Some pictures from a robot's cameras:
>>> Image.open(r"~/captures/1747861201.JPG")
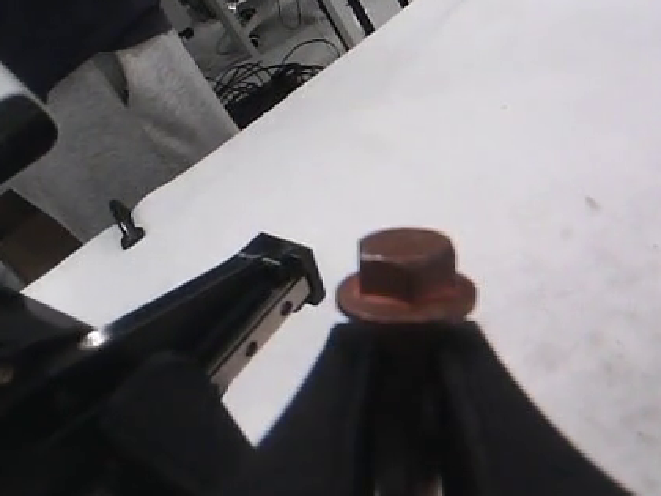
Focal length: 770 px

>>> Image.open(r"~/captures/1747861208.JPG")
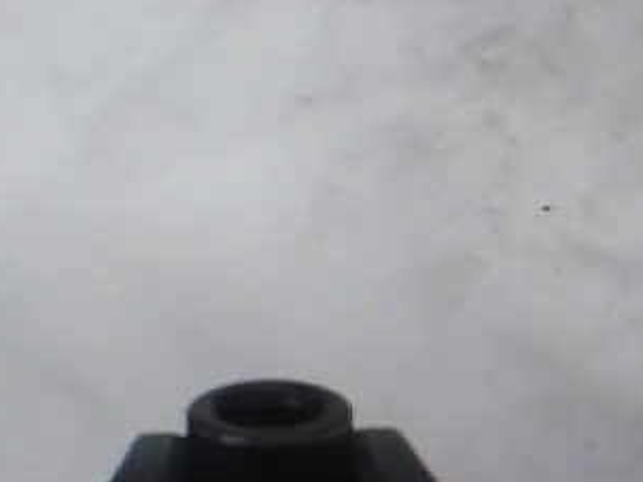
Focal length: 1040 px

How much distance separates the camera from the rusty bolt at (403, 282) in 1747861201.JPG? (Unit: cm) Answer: About 11.2 centimeters.
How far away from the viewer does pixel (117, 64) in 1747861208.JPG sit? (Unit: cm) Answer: About 36.4 centimeters.
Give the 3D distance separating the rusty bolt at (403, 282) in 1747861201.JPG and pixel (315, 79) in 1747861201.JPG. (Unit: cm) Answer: About 65.0 centimeters.
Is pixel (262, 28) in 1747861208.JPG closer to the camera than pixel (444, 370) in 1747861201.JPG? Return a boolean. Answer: False
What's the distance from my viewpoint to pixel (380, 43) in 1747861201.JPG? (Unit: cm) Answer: About 73.0 centimeters.
